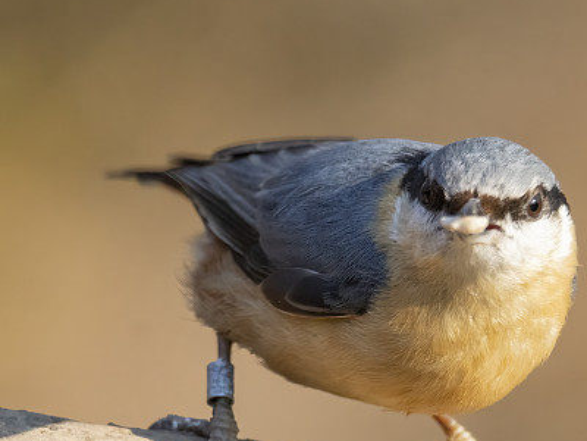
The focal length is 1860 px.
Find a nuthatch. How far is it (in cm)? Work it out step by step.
Location: (380, 280)
Endpoints: (191, 266), (570, 293)
Span in the image = sqrt((570 - 191)**2 + (293 - 266)**2) = 380 px
Real span ~ 7.8 cm
Depth = focal length * real span / span in the image = 1860 * 7.8 / 380 = 38.2 cm
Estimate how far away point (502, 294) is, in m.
0.370
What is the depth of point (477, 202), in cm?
35.4
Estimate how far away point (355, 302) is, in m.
0.379
